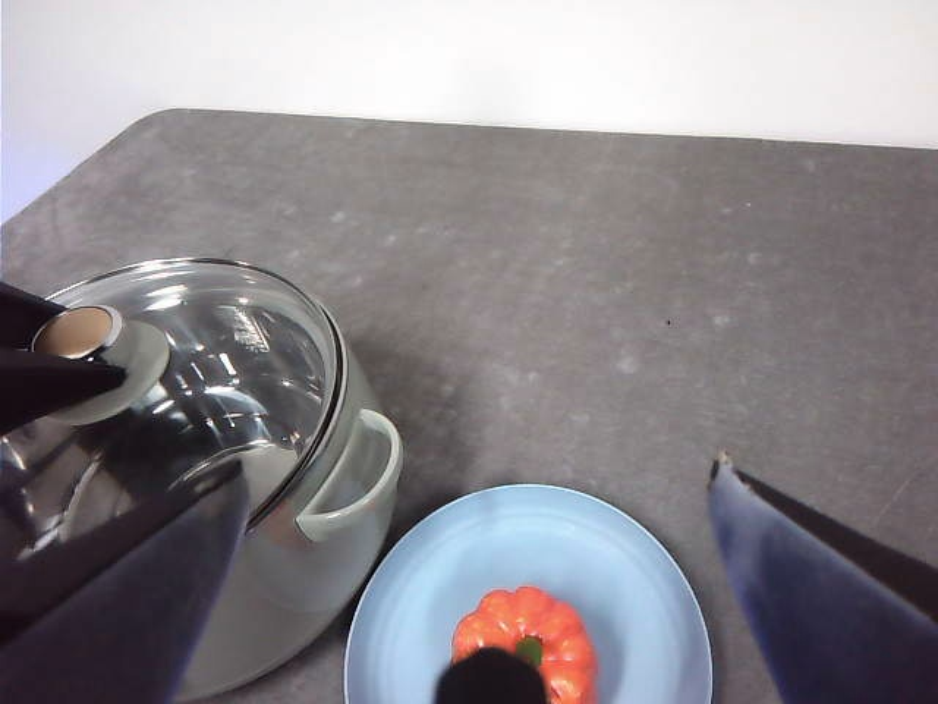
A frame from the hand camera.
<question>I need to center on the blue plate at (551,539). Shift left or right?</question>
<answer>right</answer>
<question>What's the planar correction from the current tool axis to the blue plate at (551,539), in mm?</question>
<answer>right by 46, then down by 193</answer>
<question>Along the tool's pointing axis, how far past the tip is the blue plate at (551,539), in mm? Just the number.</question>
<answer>234</answer>
